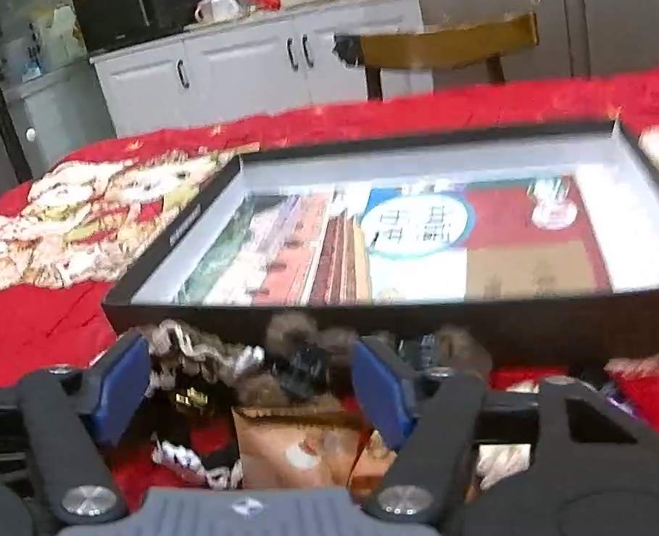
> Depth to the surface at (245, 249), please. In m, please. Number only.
0.379
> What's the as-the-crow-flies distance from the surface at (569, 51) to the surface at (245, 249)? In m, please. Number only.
1.274
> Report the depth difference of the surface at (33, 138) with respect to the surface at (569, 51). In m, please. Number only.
0.624
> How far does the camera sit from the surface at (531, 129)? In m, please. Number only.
0.390
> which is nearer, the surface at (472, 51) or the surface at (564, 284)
surface at (564, 284)
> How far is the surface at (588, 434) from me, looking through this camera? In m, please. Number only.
0.081
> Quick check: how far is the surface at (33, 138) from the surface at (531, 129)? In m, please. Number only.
2.060
